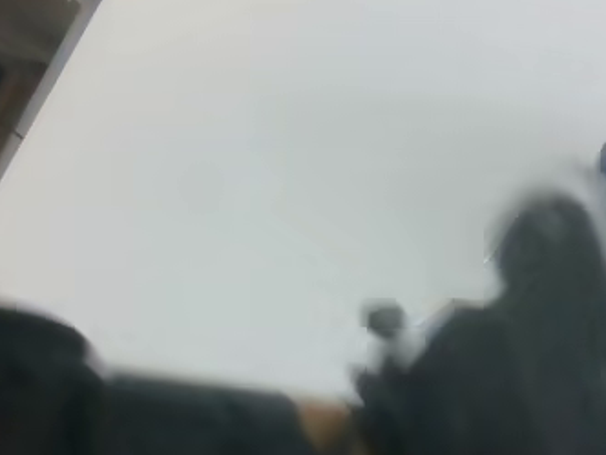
How far apart are pixel <526, 30> and pixel <57, 309> in real space, point to point (centimeters)? Reply in plain English.
=> As the crow flies, pixel <526, 30> to pixel <57, 309> is 38.1 cm.
Pixel <152, 236> vs pixel <526, 30>, which is nearer the lens? Reply in plain English.
=> Of pixel <152, 236> and pixel <526, 30>, the camera is closer to pixel <526, 30>.
Please report the distance between the lens and pixel <428, 200>. Measure in centimeters. Reply in plain English.
=> From the lens, pixel <428, 200> is about 52.8 cm away.
What's the range from the camera to pixel <183, 231> (centimeters)? Reply in plain English.
=> The photo places pixel <183, 231> at a depth of 67.8 cm.
Pixel <57, 309> — depth (centimeters)? Reply in plain English.
=> The camera is separated from pixel <57, 309> by 75.4 cm.
Tell me how far into the scene pixel <205, 295> sits, measured from the camera. Measure in centimeters. Reply in plain English.
=> The estimated depth of pixel <205, 295> from the camera is 63.2 cm.
